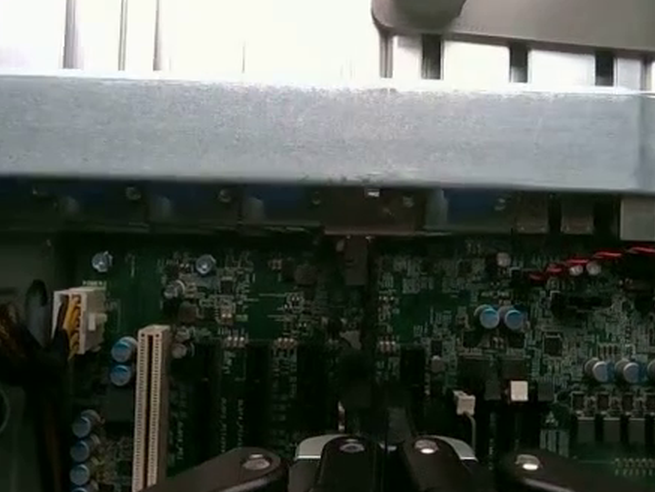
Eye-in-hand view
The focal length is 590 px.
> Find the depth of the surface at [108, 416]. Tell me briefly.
About 9.3 inches from the camera.
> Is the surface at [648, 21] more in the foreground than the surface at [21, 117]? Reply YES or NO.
NO
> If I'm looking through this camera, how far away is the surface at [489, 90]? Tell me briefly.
Estimated at 3.5 inches.
